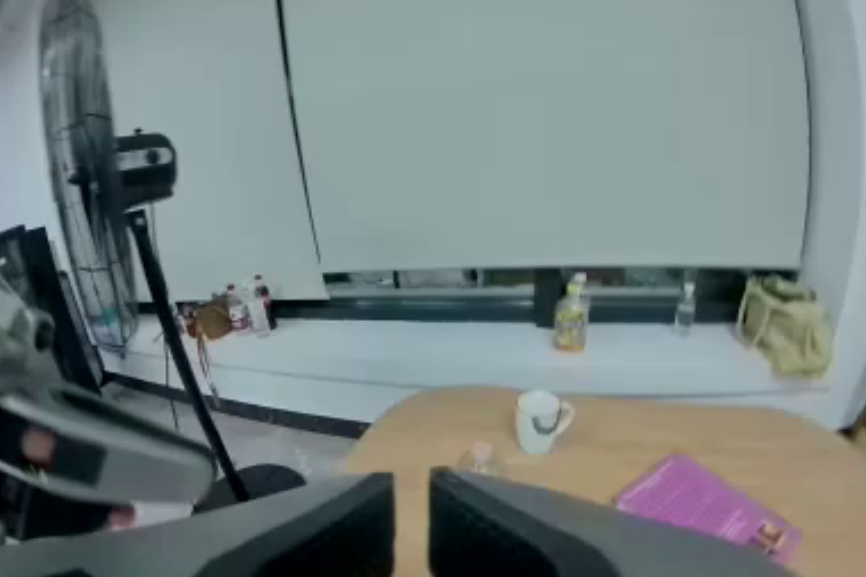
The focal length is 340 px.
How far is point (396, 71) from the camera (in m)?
0.968
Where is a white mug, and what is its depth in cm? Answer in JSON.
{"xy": [539, 421], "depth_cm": 52.1}
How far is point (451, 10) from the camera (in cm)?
85.3
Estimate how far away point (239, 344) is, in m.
1.360
